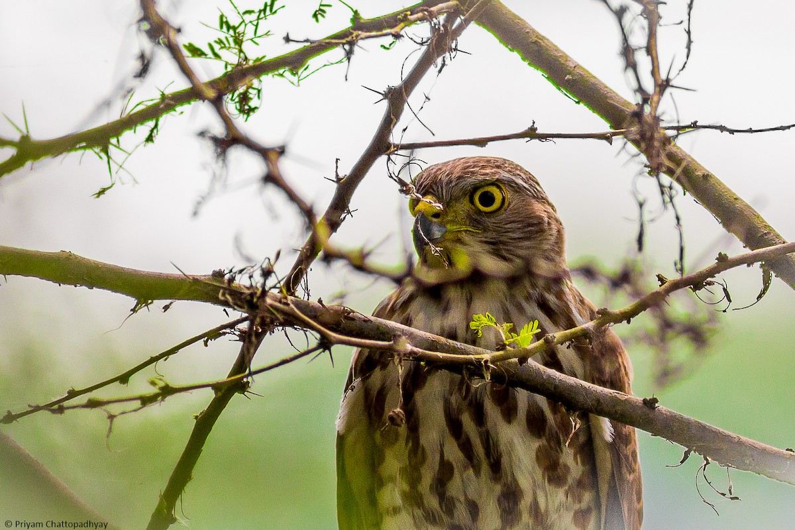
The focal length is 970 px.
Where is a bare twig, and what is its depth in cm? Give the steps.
Location: (505, 136)
Edges: (389, 150), (623, 132)
Size in pixels = sqrt((623 - 389)^2 + (150 - 132)^2) = 235 px
Actual size: about 7.7 cm
Depth = focal length * actual size / size in pixels = 970 * 7.7 / 235 = 31.8 cm
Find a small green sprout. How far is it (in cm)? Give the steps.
Location: (505, 330)
Edges: (470, 322), (532, 336)
Size in pixels = sqrt((532 - 470)^2 + (336 - 322)^2) = 64 px
Actual size: about 1.9 cm
Depth = focal length * actual size / size in pixels = 970 * 1.9 / 64 = 28.8 cm
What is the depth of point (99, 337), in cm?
35.4
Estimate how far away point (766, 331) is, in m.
0.390
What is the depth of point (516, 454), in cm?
39.3
